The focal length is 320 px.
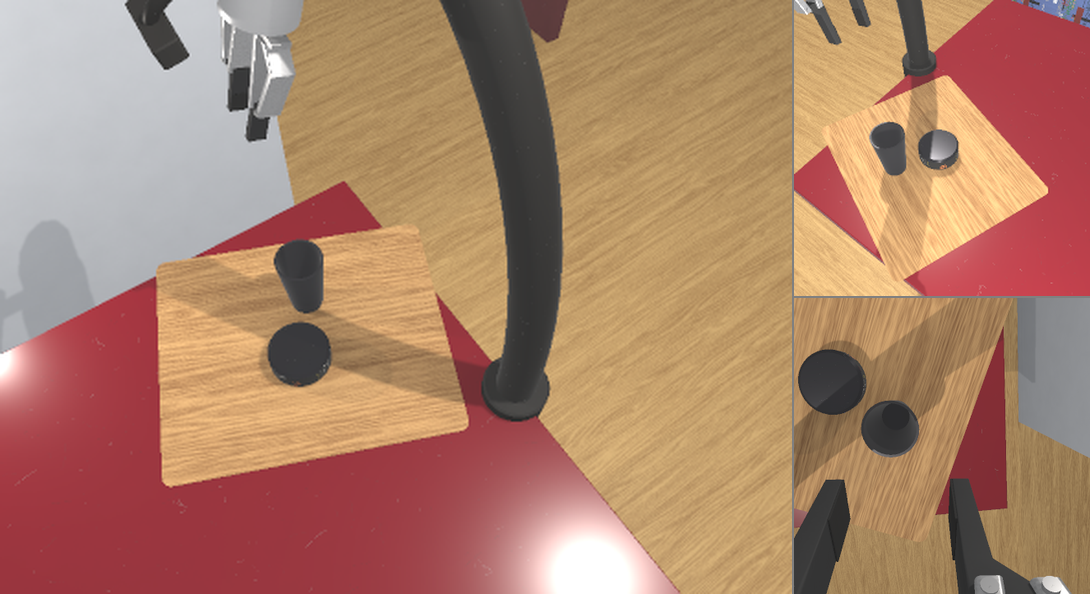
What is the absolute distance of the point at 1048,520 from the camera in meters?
1.410

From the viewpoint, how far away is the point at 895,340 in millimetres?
435

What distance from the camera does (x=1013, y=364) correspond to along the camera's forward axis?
1236 millimetres

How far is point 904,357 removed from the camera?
0.441m

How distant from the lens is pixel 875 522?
49.6cm

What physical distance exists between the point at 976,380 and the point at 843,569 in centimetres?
122.9

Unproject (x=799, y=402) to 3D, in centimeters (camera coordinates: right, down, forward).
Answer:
(-20.4, -6.2, 44.4)

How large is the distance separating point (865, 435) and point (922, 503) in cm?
18.1

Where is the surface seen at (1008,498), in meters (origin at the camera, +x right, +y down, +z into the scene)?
(0.287, 0.225, 1.369)

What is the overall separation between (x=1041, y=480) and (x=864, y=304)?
3.708 feet

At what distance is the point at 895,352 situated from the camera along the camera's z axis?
43.9 cm

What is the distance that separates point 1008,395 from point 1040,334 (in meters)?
0.306

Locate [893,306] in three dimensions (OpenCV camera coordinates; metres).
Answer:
(-0.066, -0.188, 0.424)

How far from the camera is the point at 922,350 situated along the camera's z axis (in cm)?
44.1

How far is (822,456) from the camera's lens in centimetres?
46.5

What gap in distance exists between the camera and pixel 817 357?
0.399 metres
